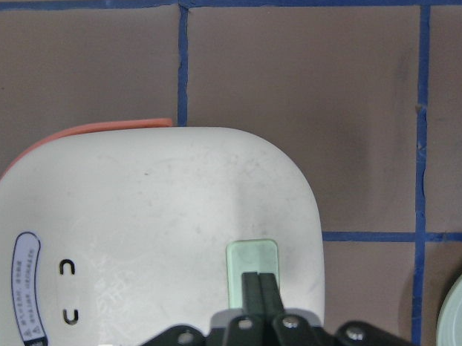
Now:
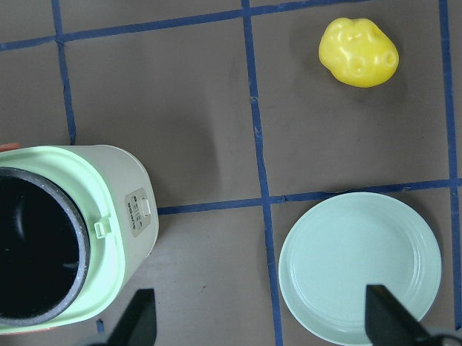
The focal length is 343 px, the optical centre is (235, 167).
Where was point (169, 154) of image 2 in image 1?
[304, 164]
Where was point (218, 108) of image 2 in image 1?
[374, 113]
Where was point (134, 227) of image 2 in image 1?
hidden
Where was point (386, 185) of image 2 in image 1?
out of view
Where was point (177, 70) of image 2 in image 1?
[329, 59]
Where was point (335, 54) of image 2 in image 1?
out of view
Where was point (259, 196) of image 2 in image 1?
[413, 230]
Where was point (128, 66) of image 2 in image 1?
[267, 47]
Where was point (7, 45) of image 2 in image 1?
[114, 3]
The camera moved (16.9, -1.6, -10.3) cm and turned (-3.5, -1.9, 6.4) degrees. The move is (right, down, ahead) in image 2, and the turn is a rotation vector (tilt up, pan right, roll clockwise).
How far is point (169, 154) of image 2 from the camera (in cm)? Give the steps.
Same point in image 1: (304, 164)
Lens distortion: small
Without the rotation = (304, 164) rotated by (3.5, 1.9, -6.4) degrees = (314, 135)
Shift in x = 314 - 169 = 145 px
Pixels from centre = 314 - 235 = 79 px
Depth = (focal length × move right - pixels from centre × move ahead) / shift = (343 × 16.9 - 79 × (-10.3)) / 145 = (5796.7 - (-813.7)) / 145 = 6610.4 / 145 = 45.6 cm
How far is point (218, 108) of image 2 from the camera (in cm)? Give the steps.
Same point in image 1: (374, 113)
Lens distortion: small
Without the rotation = (374, 113) rotated by (3.5, 1.9, -6.4) degrees = (381, 74)
Shift in x = 381 - 218 = 163 px
Pixels from centre = 381 - 235 = 146 px
Depth = (focal length × move right - pixels from centre × move ahead) / shift = (343 × 16.9 - 146 × (-10.3)) / 163 = (5796.7 - (-1503.8)) / 163 = 7300.5 / 163 = 44.8 cm
